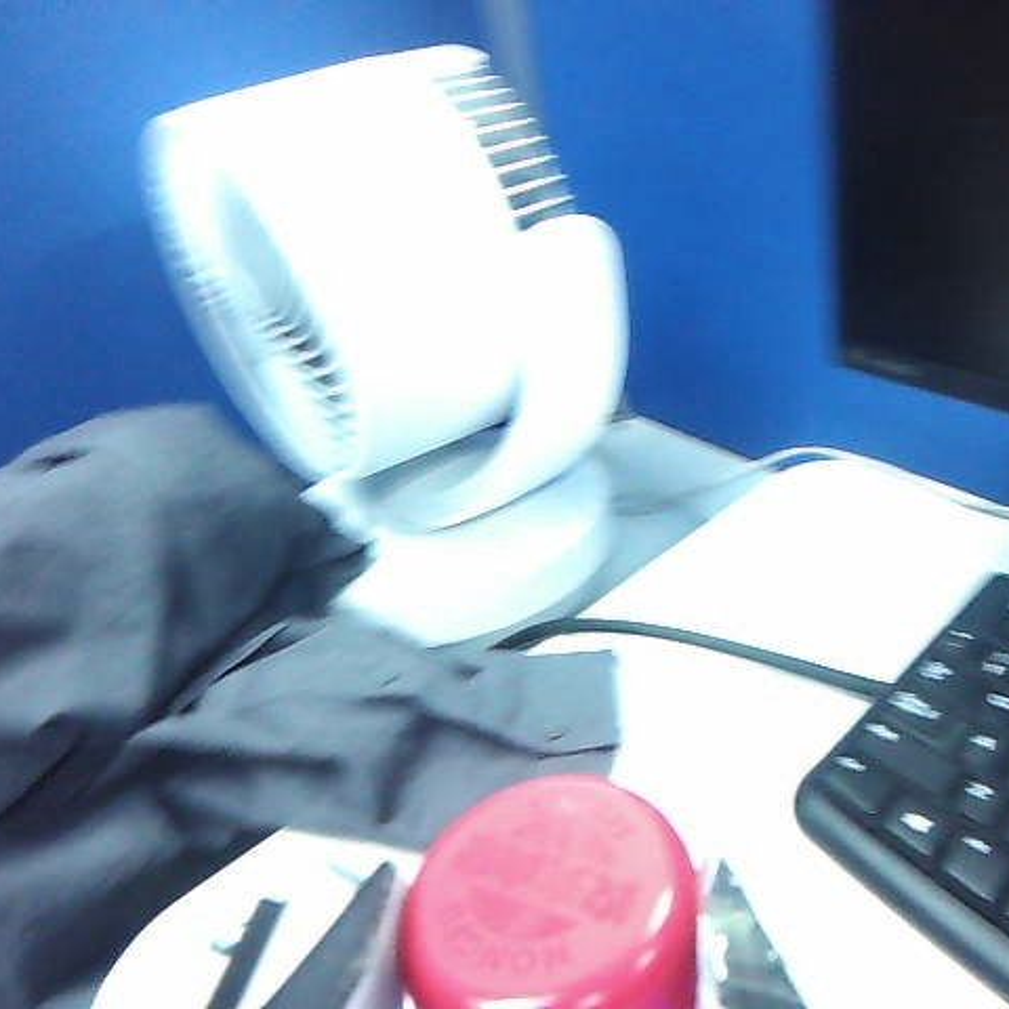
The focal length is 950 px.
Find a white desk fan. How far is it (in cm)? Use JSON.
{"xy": [398, 284], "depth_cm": 42.5}
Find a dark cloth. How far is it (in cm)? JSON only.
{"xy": [169, 705], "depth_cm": 39.5}
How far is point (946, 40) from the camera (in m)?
0.29
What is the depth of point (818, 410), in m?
0.61
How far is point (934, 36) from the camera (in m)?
0.30
